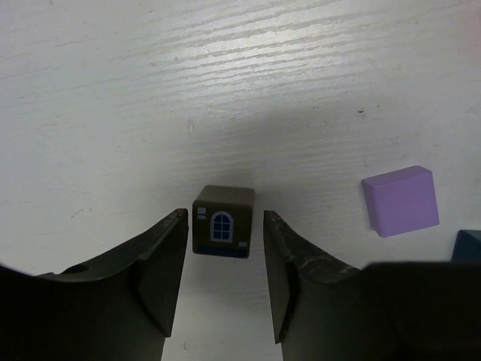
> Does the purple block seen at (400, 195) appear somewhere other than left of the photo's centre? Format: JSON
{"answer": "yes"}
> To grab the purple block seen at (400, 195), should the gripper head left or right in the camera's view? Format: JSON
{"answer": "right"}
